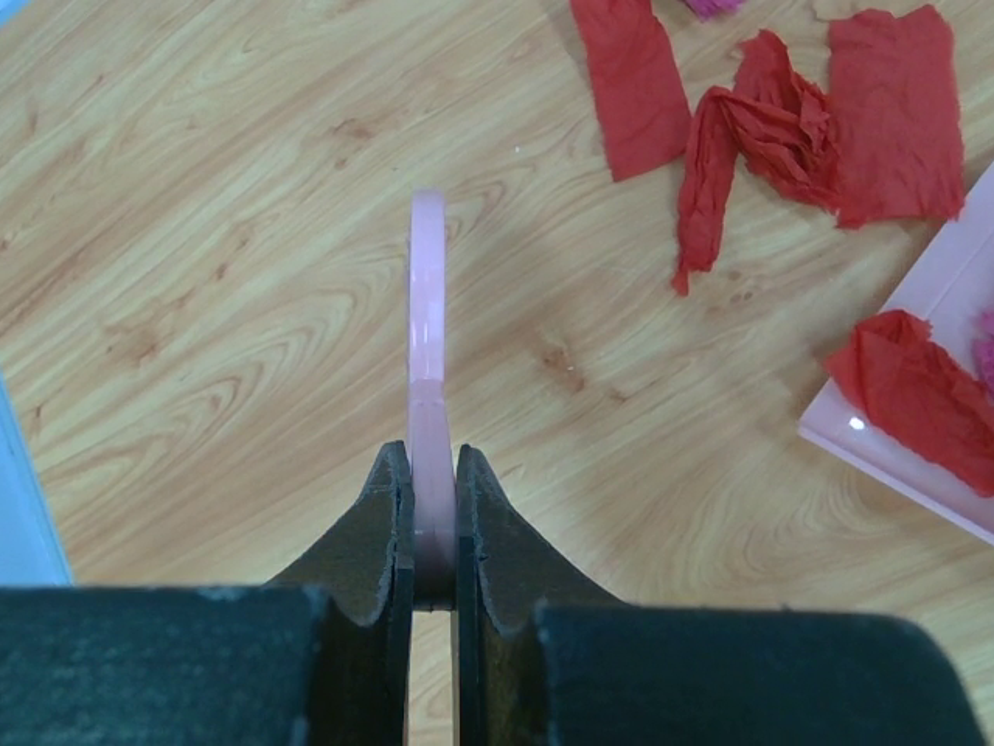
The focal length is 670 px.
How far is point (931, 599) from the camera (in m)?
0.279
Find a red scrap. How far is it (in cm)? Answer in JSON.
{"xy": [643, 115], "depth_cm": 33.4}
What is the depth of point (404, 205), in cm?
37.0
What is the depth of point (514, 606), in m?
0.068
